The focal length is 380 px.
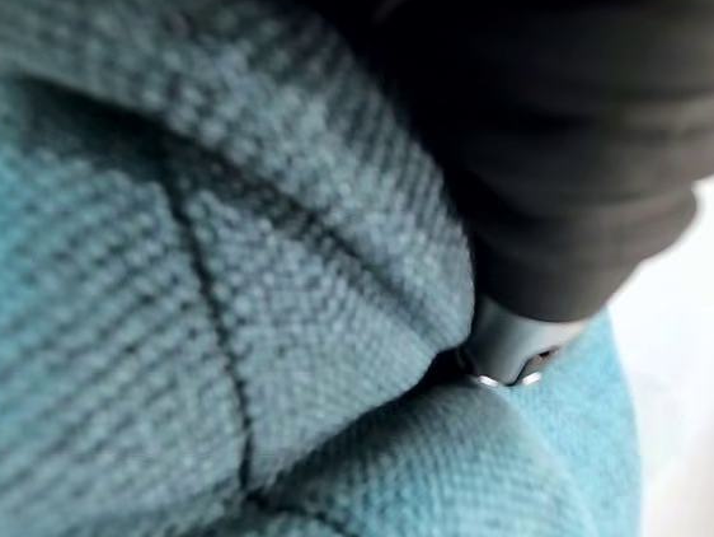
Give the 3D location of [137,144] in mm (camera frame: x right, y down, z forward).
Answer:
(-36, -20, 65)

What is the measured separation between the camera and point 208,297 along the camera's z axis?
66 mm

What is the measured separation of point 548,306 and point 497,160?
0.099ft

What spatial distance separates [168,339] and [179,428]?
1.5 centimetres

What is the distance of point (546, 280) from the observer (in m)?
0.070

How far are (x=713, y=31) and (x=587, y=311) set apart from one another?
0.150 feet

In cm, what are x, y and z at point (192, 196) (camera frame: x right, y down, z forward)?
(-2.7, -1.2, 6.6)

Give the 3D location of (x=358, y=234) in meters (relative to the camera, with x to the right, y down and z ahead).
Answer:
(0.000, -0.006, 0.072)

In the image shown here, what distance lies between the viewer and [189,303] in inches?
2.55

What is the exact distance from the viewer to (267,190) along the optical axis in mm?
71

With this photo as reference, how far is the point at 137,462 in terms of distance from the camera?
6.0cm

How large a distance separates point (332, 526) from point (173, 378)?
0.040 meters

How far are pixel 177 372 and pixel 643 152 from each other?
3.12 inches

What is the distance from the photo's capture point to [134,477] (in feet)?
0.197

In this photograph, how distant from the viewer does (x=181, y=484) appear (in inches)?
2.55

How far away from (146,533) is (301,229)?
0.188 ft

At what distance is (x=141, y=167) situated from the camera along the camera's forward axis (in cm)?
6.5

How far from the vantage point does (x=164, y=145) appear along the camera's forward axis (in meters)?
0.065
